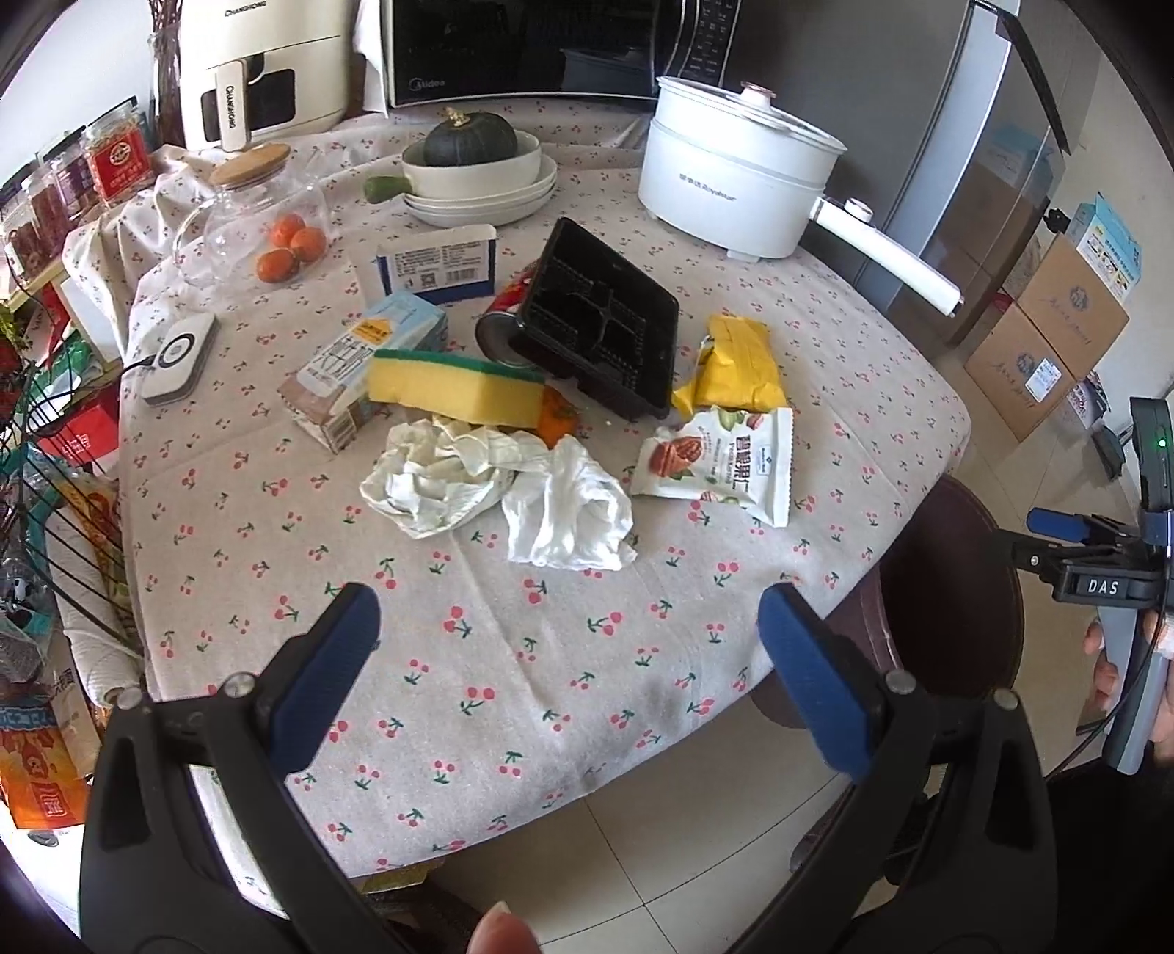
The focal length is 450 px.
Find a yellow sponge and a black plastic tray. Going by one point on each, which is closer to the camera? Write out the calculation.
Yellow sponge: at (467, 389), depth ≈ 20.7 cm
Black plastic tray: at (596, 323), depth ≈ 28.6 cm
Depths: 20.7 < 28.6
Answer: yellow sponge
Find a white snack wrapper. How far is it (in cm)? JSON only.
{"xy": [727, 455], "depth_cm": 27.9}
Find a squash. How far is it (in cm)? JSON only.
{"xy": [467, 137], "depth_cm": 35.9}
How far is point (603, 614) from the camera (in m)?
0.227
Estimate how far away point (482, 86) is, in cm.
37.5
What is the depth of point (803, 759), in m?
0.440
